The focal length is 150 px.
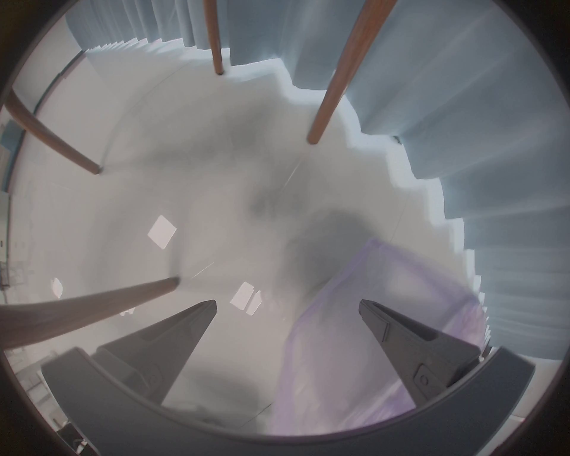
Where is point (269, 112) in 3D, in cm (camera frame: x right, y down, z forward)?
(-3.6, -27.4, 31.0)

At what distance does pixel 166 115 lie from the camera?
268mm

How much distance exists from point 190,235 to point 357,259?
349mm

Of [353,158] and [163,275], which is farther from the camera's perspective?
[353,158]

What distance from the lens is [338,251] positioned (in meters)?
0.310

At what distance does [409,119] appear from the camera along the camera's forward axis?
0.249 m

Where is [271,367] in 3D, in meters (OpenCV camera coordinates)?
(-0.028, 0.304, 0.264)

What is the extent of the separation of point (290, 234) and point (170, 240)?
0.236 m

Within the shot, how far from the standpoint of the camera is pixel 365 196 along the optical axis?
13.11 inches

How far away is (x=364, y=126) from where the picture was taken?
0.299m

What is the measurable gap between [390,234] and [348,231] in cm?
13.1

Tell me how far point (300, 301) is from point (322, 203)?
20.4 centimetres

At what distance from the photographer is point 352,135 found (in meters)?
0.343

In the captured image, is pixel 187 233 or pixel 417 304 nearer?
pixel 187 233

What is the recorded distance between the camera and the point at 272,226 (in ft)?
0.955

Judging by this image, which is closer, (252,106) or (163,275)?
(163,275)

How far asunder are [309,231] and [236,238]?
0.143 meters

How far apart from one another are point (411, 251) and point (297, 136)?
16.67 inches

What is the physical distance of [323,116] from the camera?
0.760 feet

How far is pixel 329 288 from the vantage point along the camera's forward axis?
301 millimetres

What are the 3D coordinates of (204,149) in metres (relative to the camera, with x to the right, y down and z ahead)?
(-0.168, -0.166, 0.280)
